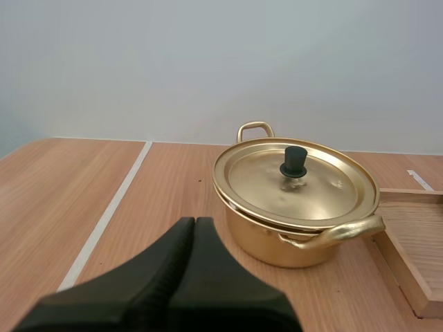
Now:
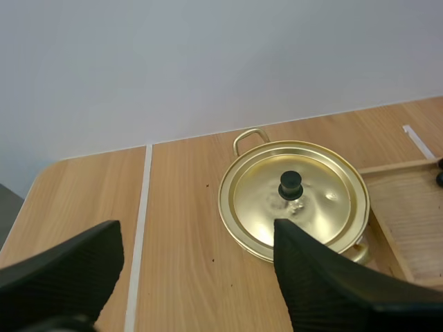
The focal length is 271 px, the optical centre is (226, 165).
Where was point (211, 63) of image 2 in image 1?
[231, 66]
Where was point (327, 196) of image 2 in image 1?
[332, 182]
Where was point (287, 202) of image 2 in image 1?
[287, 178]
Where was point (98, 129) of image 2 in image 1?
[105, 111]
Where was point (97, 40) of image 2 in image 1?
[136, 17]
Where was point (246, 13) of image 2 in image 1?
[273, 25]
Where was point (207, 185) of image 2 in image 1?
[199, 180]
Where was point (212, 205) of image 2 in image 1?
[200, 196]
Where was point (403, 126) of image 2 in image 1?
[408, 170]
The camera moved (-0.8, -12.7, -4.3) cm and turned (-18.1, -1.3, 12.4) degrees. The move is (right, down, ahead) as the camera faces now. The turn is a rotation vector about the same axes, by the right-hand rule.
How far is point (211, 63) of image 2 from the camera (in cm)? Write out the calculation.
Same point in image 1: (231, 66)
Lens distortion: small
Without the rotation = (231, 66) rotated by (18.1, 1.3, -12.4) degrees = (203, -46)
Parallax in y = -46 - 63 = -109 px
Pixels from centre = -46 - 165 = -211 px
Depth = (focal length × move down - pixels from centre × move ahead) / parallax = (271 × (-12.7) - (-211) × (-4.3)) / (-109) = (-3441.7 - 907.3) / (-109) = -4349 / (-109) = 39.9 cm
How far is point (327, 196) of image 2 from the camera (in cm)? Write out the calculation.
Same point in image 1: (332, 182)
Lens distortion: small
Without the rotation = (332, 182) rotated by (18.1, 1.3, -12.4) degrees = (336, 70)
Parallax in y = 70 - 196 = -126 px
Pixels from centre = 70 - 165 = -95 px
Depth = (focal length × move down - pixels from centre × move ahead) / parallax = (271 × (-12.7) - (-95) × (-4.3)) / (-126) = (-3441.7 - 408.5) / (-126) = -3850.2 / (-126) = 30.6 cm
